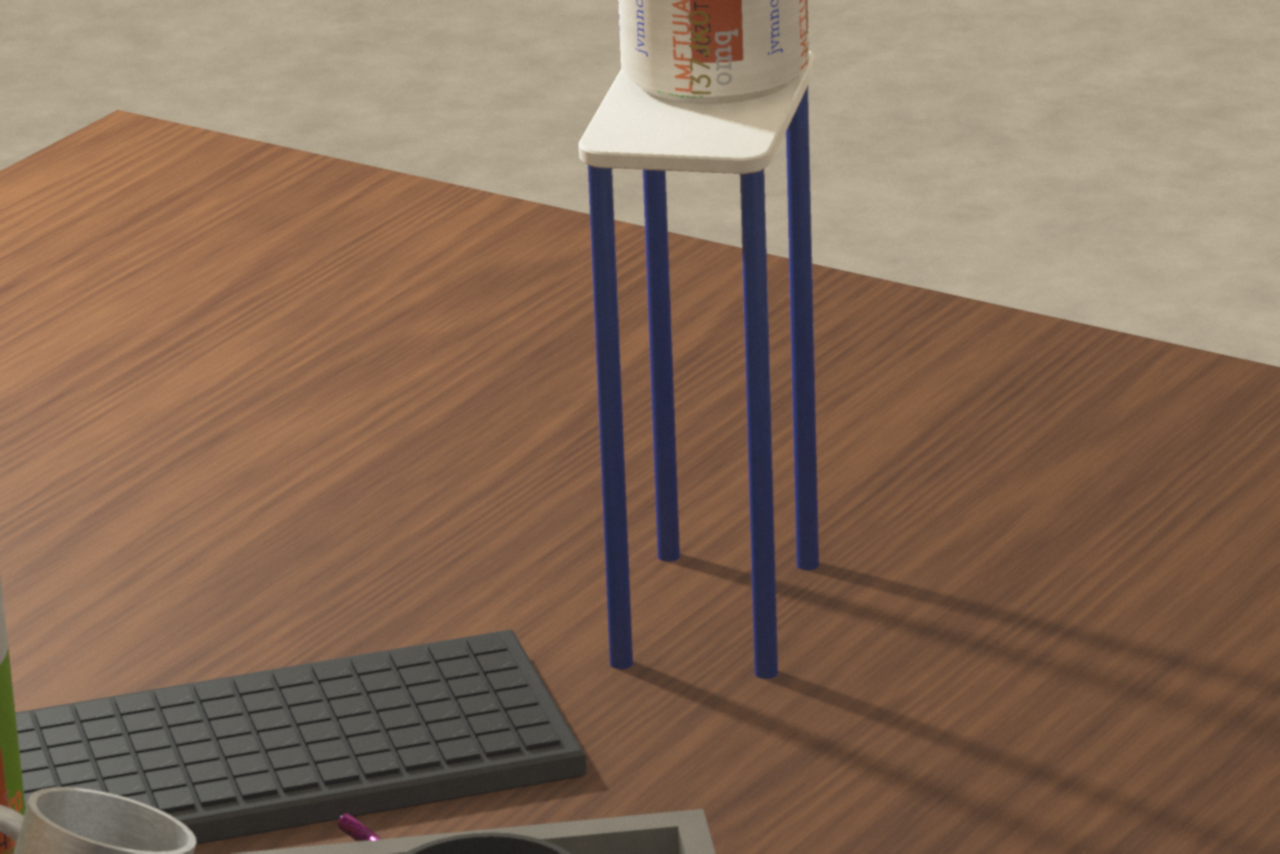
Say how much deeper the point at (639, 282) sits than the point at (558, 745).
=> The point at (639, 282) is farther by 0.51 meters.
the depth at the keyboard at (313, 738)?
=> Roughly 2.18 meters from the viewpoint.
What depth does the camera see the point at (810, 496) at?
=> Its depth is about 2.33 meters.
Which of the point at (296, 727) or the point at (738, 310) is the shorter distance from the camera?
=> the point at (296, 727)
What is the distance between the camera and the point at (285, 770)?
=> About 2.15 meters.
